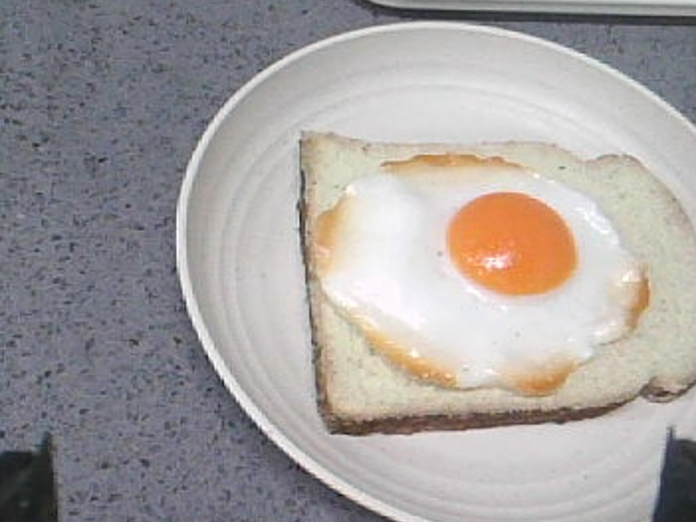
Operator: In the real world, how wide is the fried egg near column 486, row 264?
Options: 9.0 centimeters | 12.8 centimeters
Robot: 9.0 centimeters
